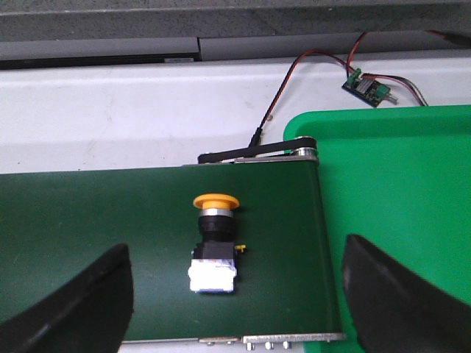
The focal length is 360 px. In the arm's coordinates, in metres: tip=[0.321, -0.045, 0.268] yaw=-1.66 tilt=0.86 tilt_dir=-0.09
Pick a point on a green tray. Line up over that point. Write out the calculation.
Green tray: at (394, 169)
Where the gripper would land: (243, 324)
Offset right in the picture ≈ 0.171 m
Offset up in the picture ≈ 0.161 m
Picture right, in the arm's axes = (cos(yaw), sin(yaw)) = (cos(-1.66), sin(-1.66)) = (-0.089, -0.996)
Picture up, in the arm's axes = (-sin(yaw), cos(yaw)) = (0.996, -0.089)
Move = offset right × picture right + offset up × picture up = 0.171 × (-0.089, -0.996) + 0.161 × (0.996, -0.089) = (0.145, -0.185) m
Goal = tip + move = (0.321, -0.045) + (0.145, -0.185) = (0.466, -0.230) m
Length of the move = √(0.145² + (-0.185)²) = 0.235 m
Lined up to begin with (within 0.02 m)? 0.235 ≥ 0.02, so no
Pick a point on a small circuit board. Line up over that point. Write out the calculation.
Small circuit board: at (366, 88)
Where the gripper would land: (243, 324)
Offset right in the picture ≈ 0.158 m
Offset up in the picture ≈ 0.267 m
Picture right, in the arm's axes = (cos(yaw), sin(yaw)) = (cos(-1.66), sin(-1.66)) = (-0.089, -0.996)
Picture up, in the arm's axes = (-sin(yaw), cos(yaw)) = (0.996, -0.089)
Move = offset right × picture right + offset up × picture up = 0.158 × (-0.089, -0.996) + 0.267 × (0.996, -0.089) = (0.252, -0.181) m
Goal = tip + move = (0.321, -0.045) + (0.252, -0.181) = (0.573, -0.226) m
Length of the move = √(0.252² + (-0.181)²) = 0.310 m
Lined up to begin with (within 0.02 m)? 0.310 ≥ 0.02, so no
